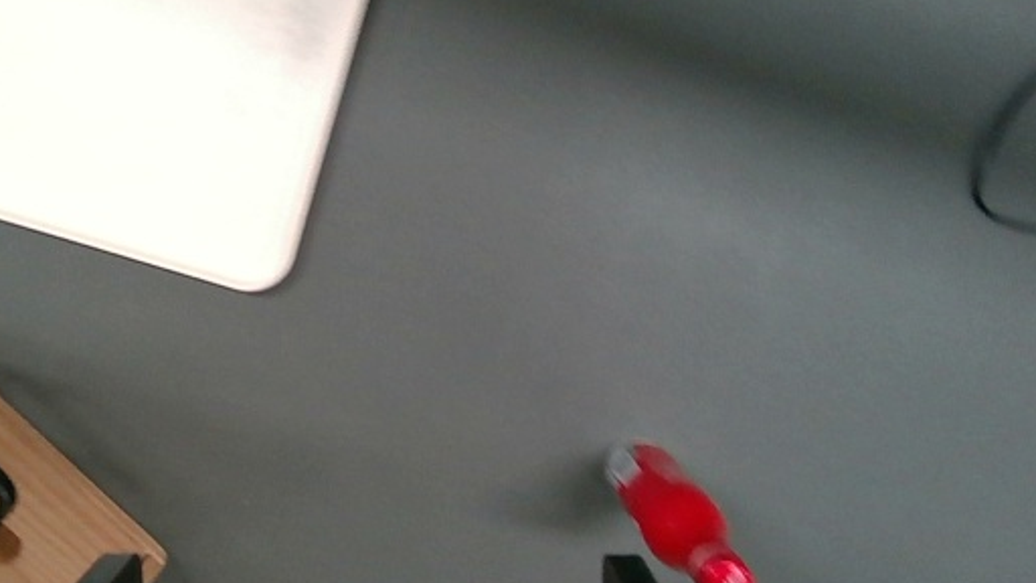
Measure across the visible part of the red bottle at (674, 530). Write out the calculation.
Physical span: about 4.7 cm
Opposite edges: (651, 545), (714, 506)
Span in the image = sqrt((714 - 651)^2 + (545 - 506)^2) = 74 px
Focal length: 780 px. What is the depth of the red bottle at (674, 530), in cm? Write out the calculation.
Depth = focal length * physical span / span in the image = 780 * 4.7 / 74 = 49.5 cm
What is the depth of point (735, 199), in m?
0.579
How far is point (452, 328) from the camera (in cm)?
59.1
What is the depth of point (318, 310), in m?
0.589
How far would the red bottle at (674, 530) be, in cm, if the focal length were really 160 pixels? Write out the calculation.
Depth = focal length * physical span / span in the image = 160 * 4.7 / 74 = 10.2 cm
